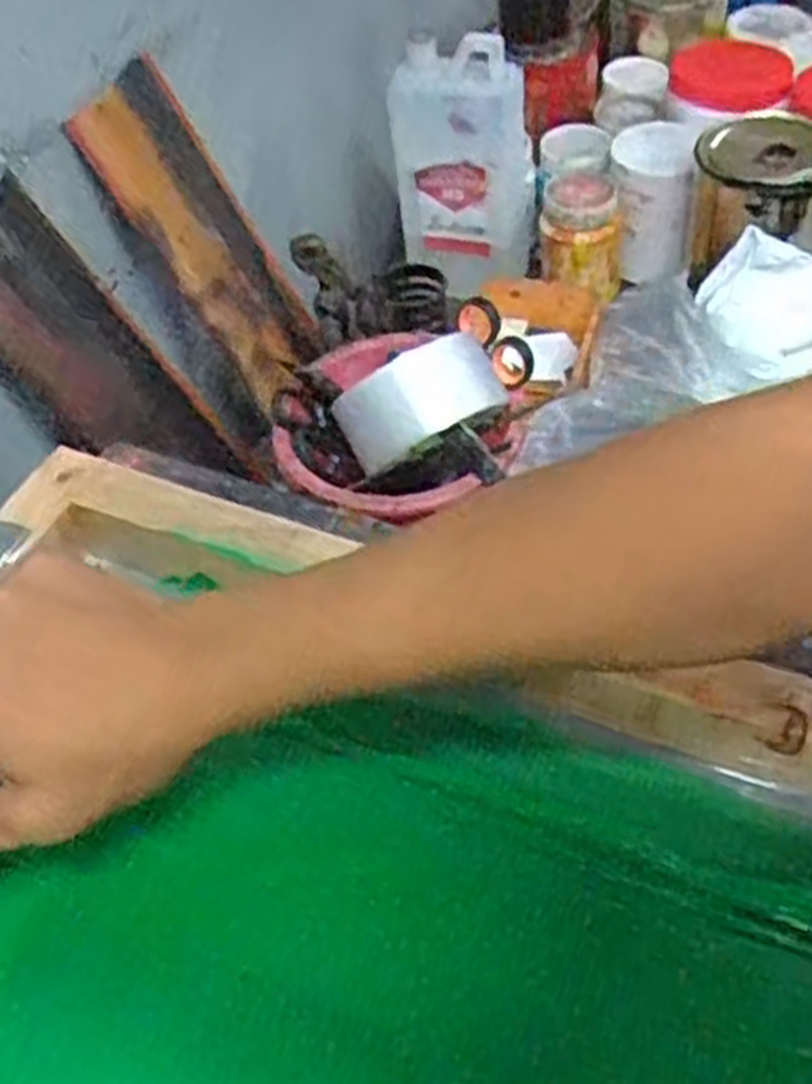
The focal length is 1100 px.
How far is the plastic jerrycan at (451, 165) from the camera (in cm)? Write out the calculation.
Edges: (432, 39), (463, 298)
Physical size ~ 20.9 cm
Size in pixels = sqrt((463 - 432)**2 + (298 - 39)**2) = 261 px
Depth = focal length * physical size / size in pixels = 1100 * 20.9 / 261 = 88.1 cm
